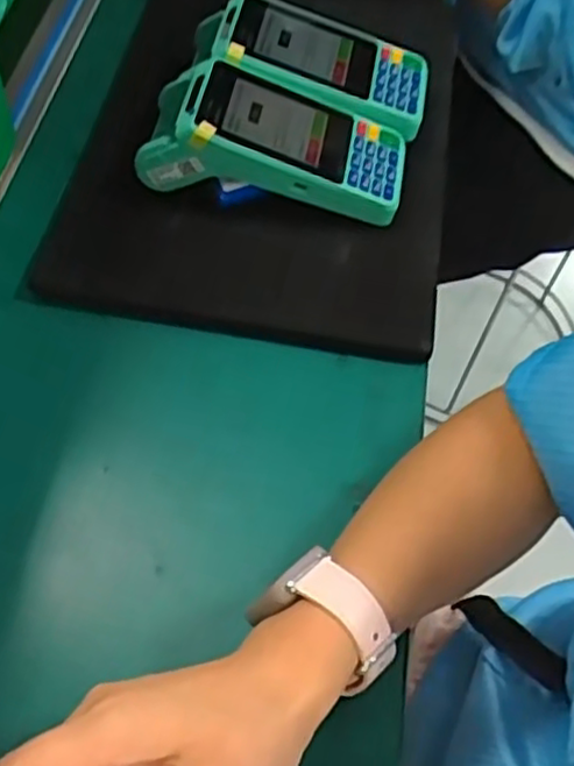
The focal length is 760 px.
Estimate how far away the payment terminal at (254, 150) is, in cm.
51.6
